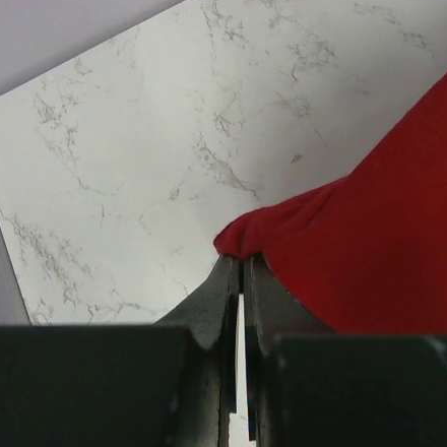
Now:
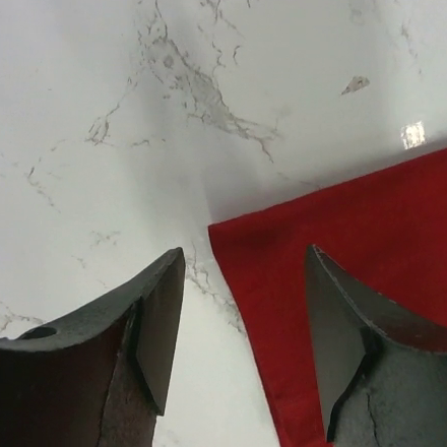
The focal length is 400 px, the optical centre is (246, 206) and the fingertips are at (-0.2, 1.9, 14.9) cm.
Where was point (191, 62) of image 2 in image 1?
[217, 157]
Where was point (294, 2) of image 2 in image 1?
[262, 125]
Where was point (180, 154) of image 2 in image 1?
[213, 201]
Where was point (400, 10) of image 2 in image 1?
[312, 122]
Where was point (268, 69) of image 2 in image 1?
[253, 156]
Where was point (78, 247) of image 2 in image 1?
[162, 258]
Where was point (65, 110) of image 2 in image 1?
[159, 185]
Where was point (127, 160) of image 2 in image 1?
[187, 206]
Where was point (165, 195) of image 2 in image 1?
[205, 223]
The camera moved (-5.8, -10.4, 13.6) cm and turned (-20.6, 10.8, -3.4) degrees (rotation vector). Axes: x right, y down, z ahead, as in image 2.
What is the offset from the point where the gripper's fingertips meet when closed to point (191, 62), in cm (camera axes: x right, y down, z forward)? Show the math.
Match in image 1: (217, 157)
Lens distortion: small
Without the rotation = (217, 157) rotated by (20.6, -10.8, 3.4) degrees = (138, -13)
Disparity in y = -13 − 62 = -75 px
Pixels from centre = -13 − 206 = -219 px
Depth = (focal length × move down − pixels from centre × move ahead) ÷ disparity = (400 × (-10.4) − (-219) × 13.6) ÷ (-75) = (-4160 − (-2978.4)) ÷ (-75) = -1181.6 ÷ (-75) = 15.8 cm
Right of the camera = (x − centre x) × depth ÷ focal length = (191 − 246) × 15.8 ÷ 400 = -2.2 cm
Down from the camera = (y − centre y) × depth ÷ focal length = (62 − 206) × 15.8 ÷ 400 = -5.7 cm
Offset = (right, down, depth) − fingertips = (-2.2, -5.7, 15.8) − (-0.2, 1.9, 14.9) = (-2.0, -7.6, 0.9) cm
Between the fingers? no
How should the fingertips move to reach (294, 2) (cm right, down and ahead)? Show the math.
Match in image 1: (262, 125)
Lens distortion: small
Without the rotation = (262, 125) rotated by (20.6, -10.8, 3.4) degrees = (192, -48)
Disparity in x = 192 − 294 = -102 px
Pixels from centre = 192 − 246 = -54 px
Depth = (focal length × move right − pixels from centre × move ahead) ÷ disparity = (400 × (-5.8) − (-54) × 13.6) ÷ (-102) = (-2320 − (-734.4)) ÷ (-102) = -1585.6 ÷ (-102) = 15.5 cm
Right of the camera = (x − centre x) × depth ÷ focal length = (294 − 246) × 15.5 ÷ 400 = 1.9 cm
Down from the camera = (y − centre y) × depth ÷ focal length = (2 − 206) × 15.5 ÷ 400 = -7.9 cm
Offset = (right, down, depth) − fingertips = (1.9, -7.9, 15.5) − (-0.2, 1.9, 14.9) = (2.1, -9.8, 0.6) cm
Between the fingers? no
